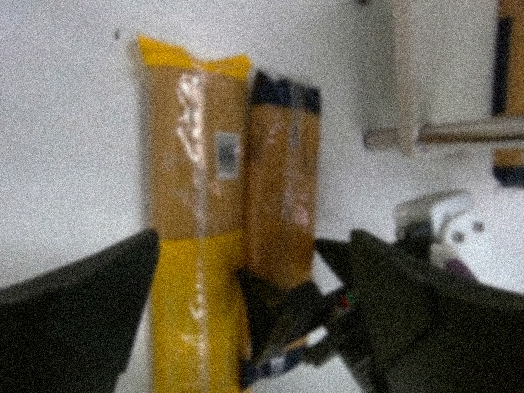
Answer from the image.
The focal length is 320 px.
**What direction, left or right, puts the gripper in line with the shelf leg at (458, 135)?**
Right.

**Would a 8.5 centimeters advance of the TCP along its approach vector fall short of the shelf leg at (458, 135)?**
Yes.

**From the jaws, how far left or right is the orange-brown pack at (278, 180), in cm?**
1.9 centimeters right.

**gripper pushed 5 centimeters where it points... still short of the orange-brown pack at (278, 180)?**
Yes.

